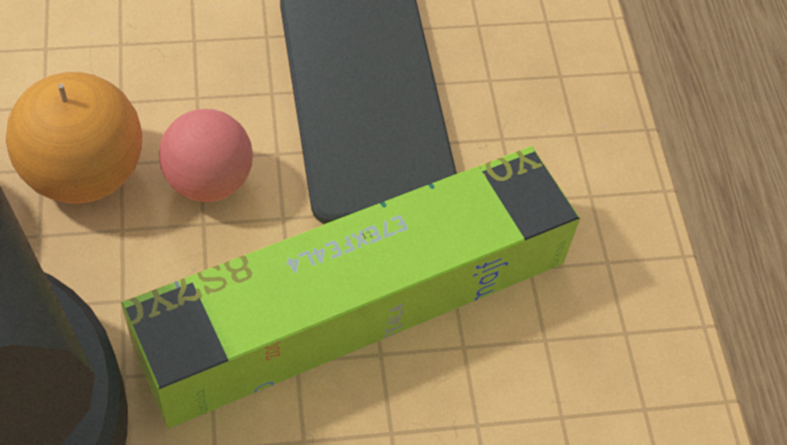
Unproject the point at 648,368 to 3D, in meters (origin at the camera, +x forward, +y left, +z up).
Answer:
(0.531, -0.113, -0.065)

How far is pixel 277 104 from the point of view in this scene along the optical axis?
59.5cm

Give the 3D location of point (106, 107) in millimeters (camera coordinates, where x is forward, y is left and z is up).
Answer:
(525, 126, 51)

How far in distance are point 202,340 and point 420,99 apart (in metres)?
0.181

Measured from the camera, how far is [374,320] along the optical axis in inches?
20.02

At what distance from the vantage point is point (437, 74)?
612mm

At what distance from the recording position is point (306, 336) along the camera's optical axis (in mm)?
491

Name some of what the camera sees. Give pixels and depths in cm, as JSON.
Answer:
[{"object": "ball", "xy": [205, 155], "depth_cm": 52.9}]

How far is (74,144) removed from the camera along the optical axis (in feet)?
1.691

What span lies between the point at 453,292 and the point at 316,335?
0.067m

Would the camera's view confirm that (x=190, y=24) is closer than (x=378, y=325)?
No

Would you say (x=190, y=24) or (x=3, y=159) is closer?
(x=3, y=159)

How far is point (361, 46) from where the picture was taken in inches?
23.93

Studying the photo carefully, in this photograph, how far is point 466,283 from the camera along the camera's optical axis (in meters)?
0.522

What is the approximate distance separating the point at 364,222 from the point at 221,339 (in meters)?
0.081

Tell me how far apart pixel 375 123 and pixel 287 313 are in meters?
0.133

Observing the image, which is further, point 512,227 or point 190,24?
point 190,24

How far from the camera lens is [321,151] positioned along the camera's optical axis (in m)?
0.572
